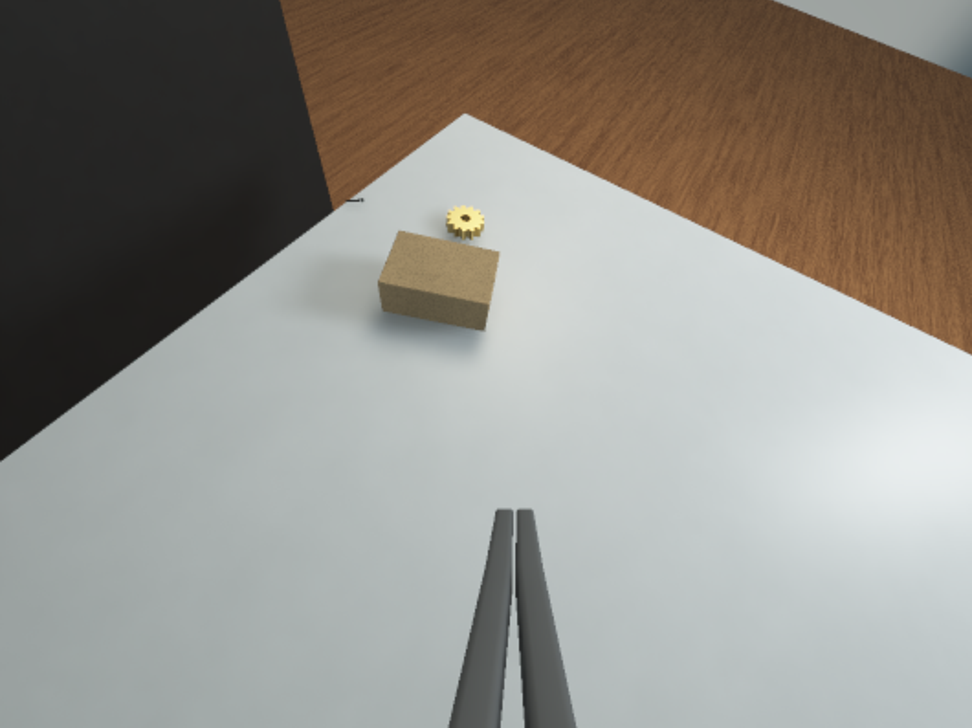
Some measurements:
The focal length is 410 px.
Q1. depth of the gear
No need to be exact.
A1. Roughly 19 inches.

Q2. In the wrist camera image, what side-to-side and up-down translation aligns the tool tip with the box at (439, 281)? No need to be exact.
A2. Move 3 inches left and 1 inch up.

Q3. How far does the hand have to reach forward to get level with the box? No need to be exact.
A3. The box is 11 inches ahead.

Q4. What three-part shift, in the hand's frame, reaches the surface at (419, 651)? No need to be exact.
A4. Looks like 3 inches left, 7 inches down and 3 inches forward.

Q5. Looking at this frame, how far are the fingertips from the surface at (574, 549)? No need to be exact.
A5. The fingertips are 8 inches from the surface at (574, 549).

Q6. In this picture, how far from the camera is the surface at (589, 611)? No need to be exact.
A6. I'd say 12 inches.

Q7. What's the image-vertical offset of the surface at (589, 611) from the gripper's line in the wrist camera? No need to be exact.
A7. I'd say 7 inches down.

Q8. How far is the gear displaced vertically from the end effector's aim, in the end effector frame? No need to be exact.
A8. Estimate: 2 inches up.

